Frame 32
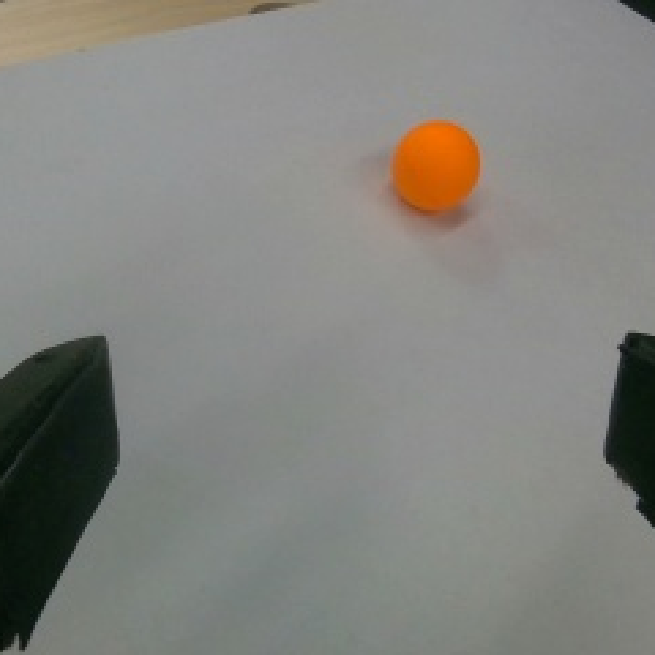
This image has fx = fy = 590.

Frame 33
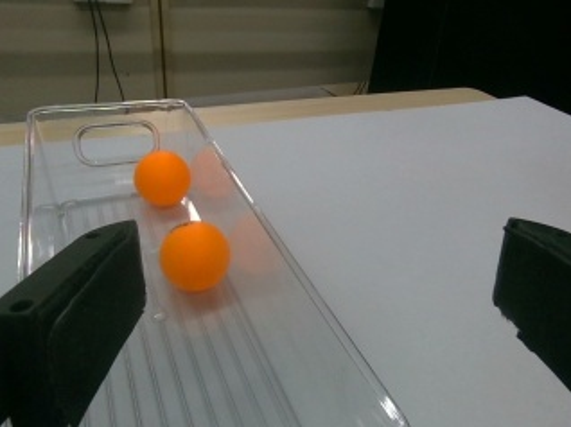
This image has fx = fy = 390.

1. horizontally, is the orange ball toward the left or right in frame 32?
right
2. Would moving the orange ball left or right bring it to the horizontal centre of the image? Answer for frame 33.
right
